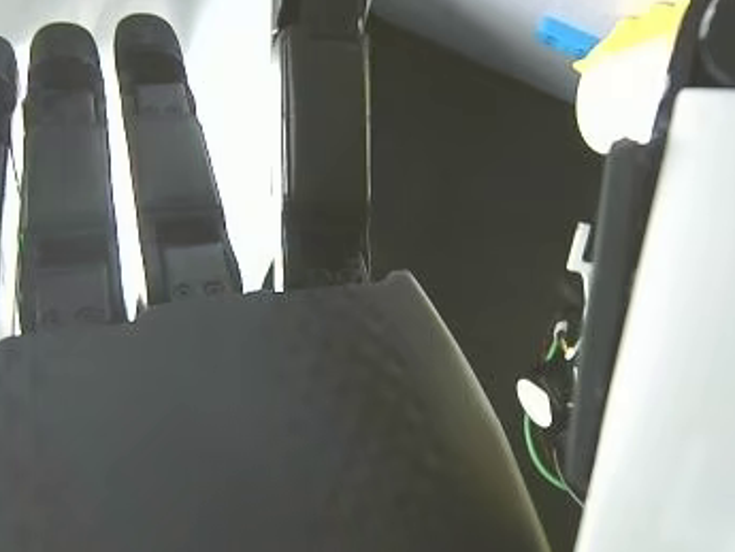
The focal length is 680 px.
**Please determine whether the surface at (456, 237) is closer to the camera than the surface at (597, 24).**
no

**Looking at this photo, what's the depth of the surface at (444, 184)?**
72.2 centimeters

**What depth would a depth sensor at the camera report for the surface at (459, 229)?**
73.3 centimeters

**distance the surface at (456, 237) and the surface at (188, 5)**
42.8 centimeters

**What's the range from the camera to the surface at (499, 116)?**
73.1 centimeters

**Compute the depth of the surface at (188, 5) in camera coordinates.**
36.8 centimeters

